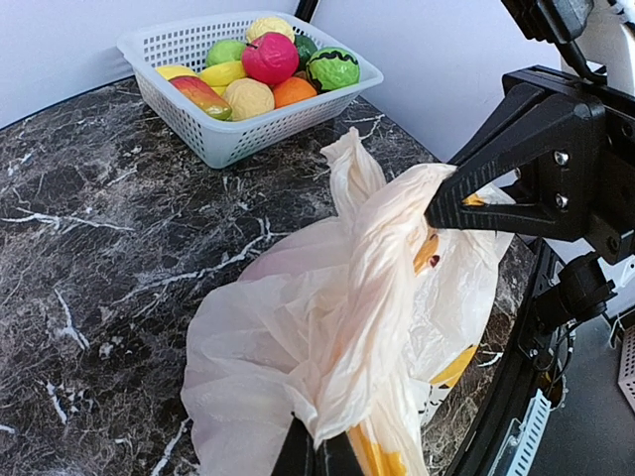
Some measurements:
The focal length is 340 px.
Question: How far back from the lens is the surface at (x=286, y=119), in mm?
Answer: That's 397 millimeters.

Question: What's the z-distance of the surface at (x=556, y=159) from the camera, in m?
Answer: It's about 0.11 meters away.

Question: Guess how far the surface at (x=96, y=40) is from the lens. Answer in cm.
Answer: Somewhere near 39 centimeters.

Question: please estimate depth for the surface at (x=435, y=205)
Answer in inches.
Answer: Its depth is about 5 inches.

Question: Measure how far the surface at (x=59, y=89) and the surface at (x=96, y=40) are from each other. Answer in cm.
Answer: approx 10 centimeters

